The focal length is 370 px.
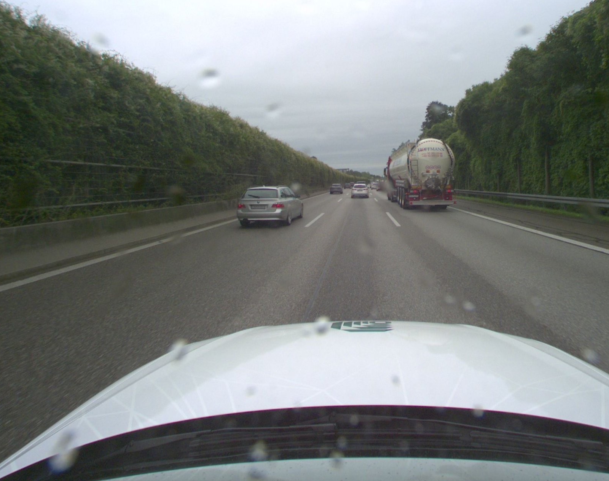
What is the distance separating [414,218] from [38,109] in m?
12.5

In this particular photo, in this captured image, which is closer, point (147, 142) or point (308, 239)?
point (308, 239)

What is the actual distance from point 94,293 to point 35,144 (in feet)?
14.2

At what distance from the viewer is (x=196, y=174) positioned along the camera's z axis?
48.7 feet

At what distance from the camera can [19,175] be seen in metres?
7.94

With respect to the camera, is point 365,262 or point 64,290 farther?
point 365,262

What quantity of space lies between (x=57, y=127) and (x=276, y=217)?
586 cm

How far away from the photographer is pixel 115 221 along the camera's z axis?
9.98m

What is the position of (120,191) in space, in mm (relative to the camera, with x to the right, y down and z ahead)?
(-5163, -1463, 11392)

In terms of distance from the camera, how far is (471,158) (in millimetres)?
34533

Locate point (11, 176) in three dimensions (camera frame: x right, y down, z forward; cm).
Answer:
(-538, -125, 765)

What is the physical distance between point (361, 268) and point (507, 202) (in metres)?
20.5

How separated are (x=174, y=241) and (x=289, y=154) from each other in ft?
72.3

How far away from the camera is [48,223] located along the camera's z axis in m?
8.02

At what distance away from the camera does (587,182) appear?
16.5 m

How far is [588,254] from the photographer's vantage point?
6.92 metres

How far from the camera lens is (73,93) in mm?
8860

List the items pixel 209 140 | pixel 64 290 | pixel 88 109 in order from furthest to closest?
pixel 209 140, pixel 88 109, pixel 64 290

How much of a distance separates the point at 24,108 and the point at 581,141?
66.7ft

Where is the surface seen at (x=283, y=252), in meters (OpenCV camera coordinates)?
(-0.40, 0.23, 8.43)

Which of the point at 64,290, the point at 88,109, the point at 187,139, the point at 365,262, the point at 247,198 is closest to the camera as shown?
the point at 64,290

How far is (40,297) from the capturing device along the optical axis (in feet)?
18.9

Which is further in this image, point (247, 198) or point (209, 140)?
point (209, 140)
